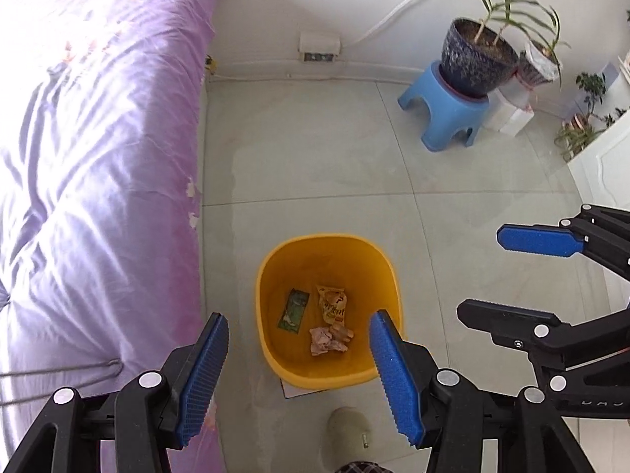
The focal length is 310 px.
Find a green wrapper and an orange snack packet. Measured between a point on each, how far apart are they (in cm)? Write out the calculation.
Green wrapper: pixel (292, 316), depth ≈ 63.1 cm
Orange snack packet: pixel (332, 303), depth ≈ 61.7 cm
Offset across the image ≈ 8.7 cm
Depth offset = 63.1 − 61.7 = 1.4 cm
Straight-line distance = √(offset across the image² + depth offset²) = √(8.7² + 1.4²) = 8.8 cm
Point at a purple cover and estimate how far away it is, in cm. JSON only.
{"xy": [49, 191], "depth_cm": 33.7}
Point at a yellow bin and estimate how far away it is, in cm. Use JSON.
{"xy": [382, 272], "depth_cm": 47.4}
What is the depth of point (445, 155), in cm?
101.1
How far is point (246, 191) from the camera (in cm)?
88.7
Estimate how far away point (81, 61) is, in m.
0.426
